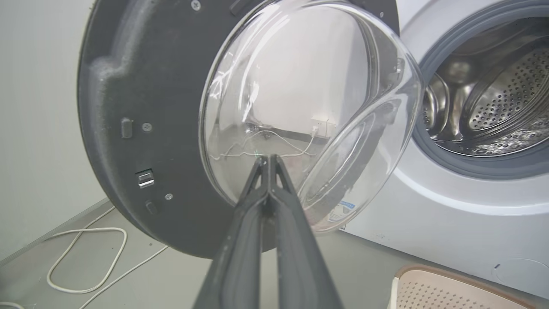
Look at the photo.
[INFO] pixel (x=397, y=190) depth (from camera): 53 centimetres
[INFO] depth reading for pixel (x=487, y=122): 67 centimetres
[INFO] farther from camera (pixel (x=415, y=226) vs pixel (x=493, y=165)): pixel (x=415, y=226)
